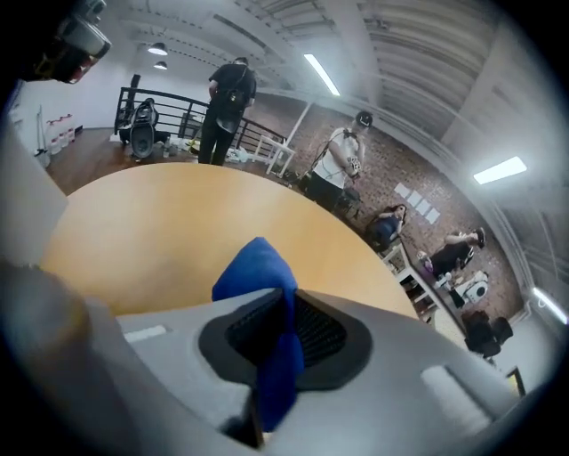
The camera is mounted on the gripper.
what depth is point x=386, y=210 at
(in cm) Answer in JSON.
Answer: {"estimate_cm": 235}
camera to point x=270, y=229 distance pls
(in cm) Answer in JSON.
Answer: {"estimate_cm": 30}
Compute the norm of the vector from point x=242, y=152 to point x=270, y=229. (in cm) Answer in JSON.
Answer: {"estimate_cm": 304}
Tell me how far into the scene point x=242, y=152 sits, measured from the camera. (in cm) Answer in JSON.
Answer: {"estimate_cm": 267}
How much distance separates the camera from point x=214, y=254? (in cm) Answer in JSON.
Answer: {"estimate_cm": 18}
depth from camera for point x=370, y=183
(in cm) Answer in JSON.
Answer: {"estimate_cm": 249}
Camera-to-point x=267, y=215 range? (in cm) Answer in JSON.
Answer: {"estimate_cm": 34}
